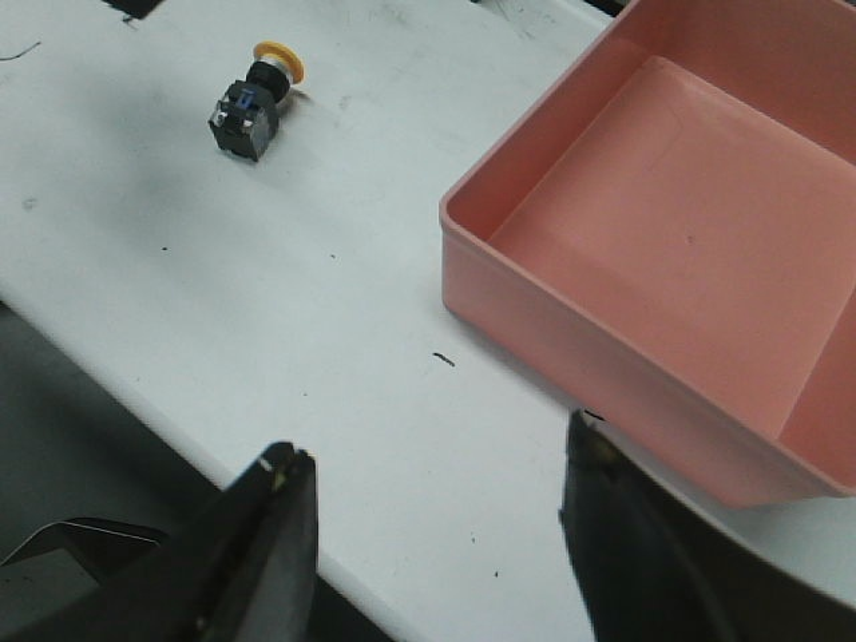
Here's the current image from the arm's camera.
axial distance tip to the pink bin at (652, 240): 347 mm
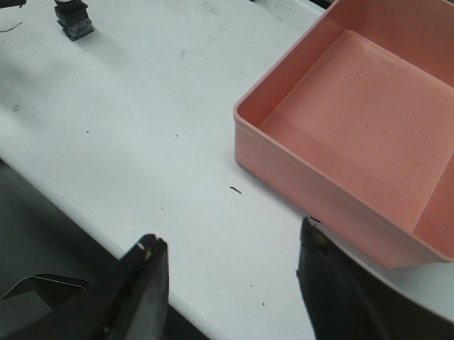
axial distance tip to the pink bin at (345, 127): 348 mm
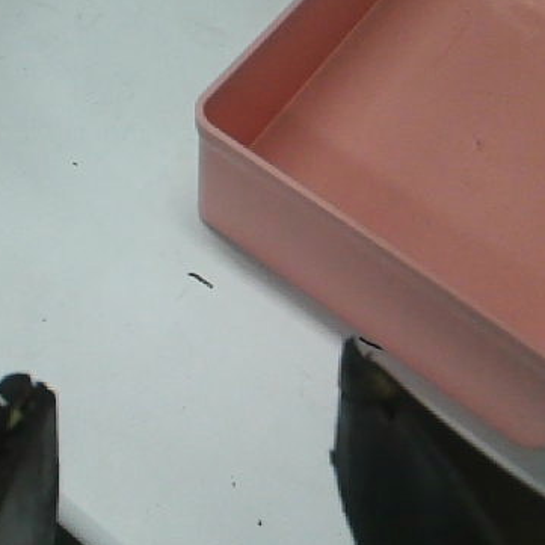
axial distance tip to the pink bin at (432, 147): 346 mm
